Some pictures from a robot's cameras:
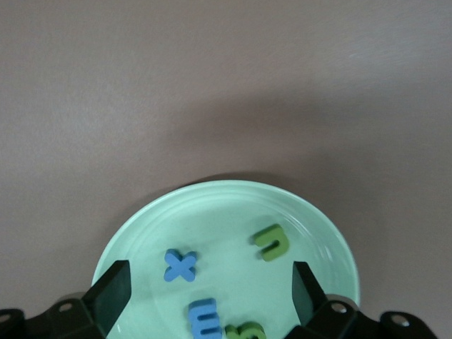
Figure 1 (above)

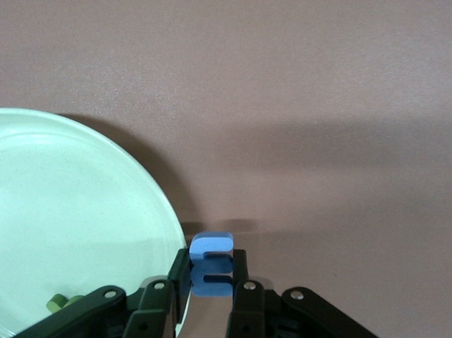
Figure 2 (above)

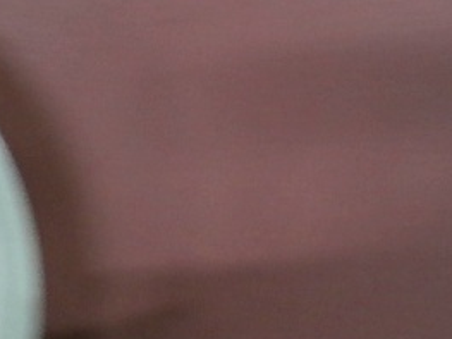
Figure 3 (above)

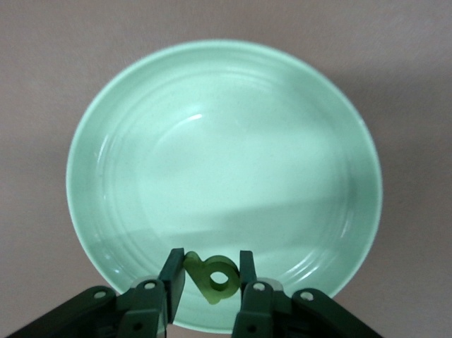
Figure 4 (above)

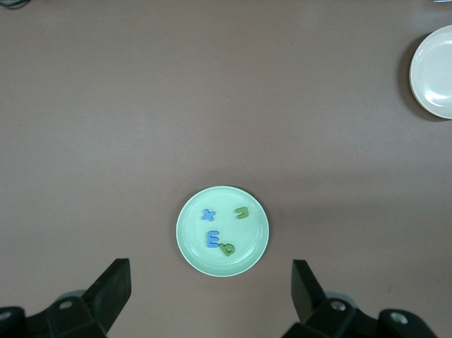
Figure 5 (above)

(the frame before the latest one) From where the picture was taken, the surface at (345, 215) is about 19.3 cm away.
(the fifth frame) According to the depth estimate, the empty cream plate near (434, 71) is 59.3 cm from the camera.
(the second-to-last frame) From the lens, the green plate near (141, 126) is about 18.3 cm away.
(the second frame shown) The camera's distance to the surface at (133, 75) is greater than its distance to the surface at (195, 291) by 2.3 cm.
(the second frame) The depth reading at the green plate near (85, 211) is 18.4 cm.
